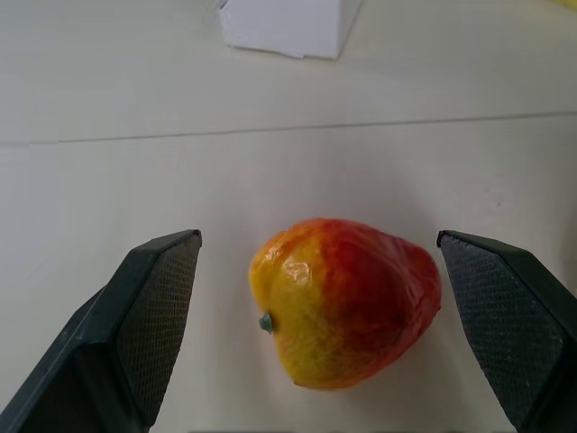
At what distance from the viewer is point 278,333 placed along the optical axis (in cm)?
11.3

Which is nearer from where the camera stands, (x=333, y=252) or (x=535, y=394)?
(x=535, y=394)

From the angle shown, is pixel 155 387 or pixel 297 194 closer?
pixel 155 387

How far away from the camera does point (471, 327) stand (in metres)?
0.09

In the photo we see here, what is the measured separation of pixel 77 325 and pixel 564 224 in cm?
18.5

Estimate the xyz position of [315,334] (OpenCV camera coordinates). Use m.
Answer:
(0.007, 0.033, 0.101)

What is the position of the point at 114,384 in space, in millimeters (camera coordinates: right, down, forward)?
(-30, 29, 60)

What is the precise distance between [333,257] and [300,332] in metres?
0.02

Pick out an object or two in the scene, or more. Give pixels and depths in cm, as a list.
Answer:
- red-and-yellow fruit (347, 302): 9.9 cm

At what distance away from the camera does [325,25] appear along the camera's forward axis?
0.761ft

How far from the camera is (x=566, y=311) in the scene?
61 mm

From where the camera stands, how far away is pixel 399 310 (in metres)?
0.10

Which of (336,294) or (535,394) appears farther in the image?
(336,294)

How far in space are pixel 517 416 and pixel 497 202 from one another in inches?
4.70

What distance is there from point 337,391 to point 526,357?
0.07 meters

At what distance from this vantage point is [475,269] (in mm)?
84

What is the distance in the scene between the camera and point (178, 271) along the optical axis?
8.6 cm

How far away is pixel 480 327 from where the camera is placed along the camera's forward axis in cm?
8.1
